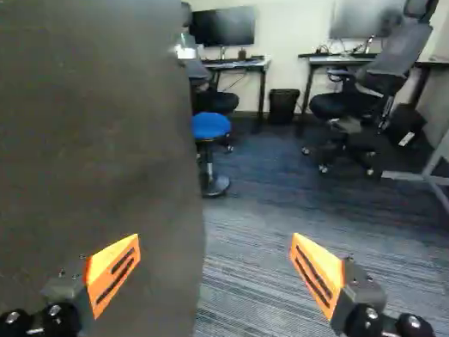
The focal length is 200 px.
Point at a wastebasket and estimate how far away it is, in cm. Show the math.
Position in the image: (283, 106)
Edges: (269, 106), (295, 107)
Apparent size = sqrt((295 - 269)**2 + (107 - 106)**2) = 26 px
Physical size ~ 32.5 cm
Depth = focal length * physical size / apparent size = 200 * 32.5 / 26 = 250.0 cm
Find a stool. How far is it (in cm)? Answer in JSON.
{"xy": [211, 126], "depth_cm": 134.8}
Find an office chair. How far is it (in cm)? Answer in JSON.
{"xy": [388, 61], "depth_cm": 145.2}
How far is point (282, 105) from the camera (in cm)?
262.3
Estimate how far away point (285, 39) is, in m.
2.367
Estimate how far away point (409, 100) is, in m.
2.254
